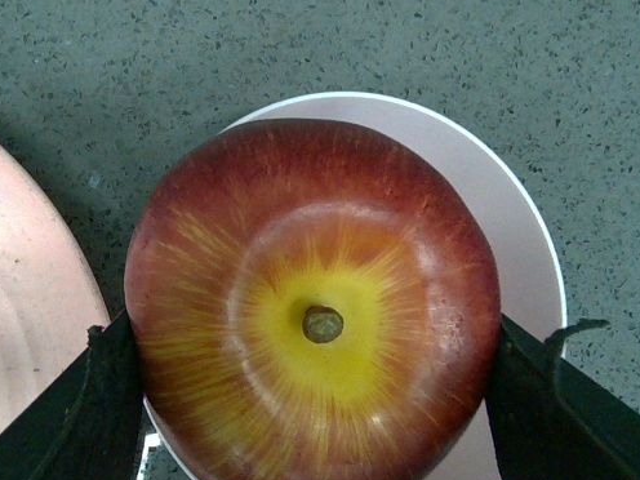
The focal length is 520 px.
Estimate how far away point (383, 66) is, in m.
0.20
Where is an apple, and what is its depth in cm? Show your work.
Position in the image: (312, 290)
Endpoints: (139, 352), (496, 274)
Size in pixels = √((496 − 139)² + (352 − 274)²) = 365 px
Physical size ≈ 6.3 cm
Depth = focal length × physical size ÷ size in pixels = 520 × 6.3 ÷ 365 = 9.0 cm
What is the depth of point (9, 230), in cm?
15.3
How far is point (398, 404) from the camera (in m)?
0.08
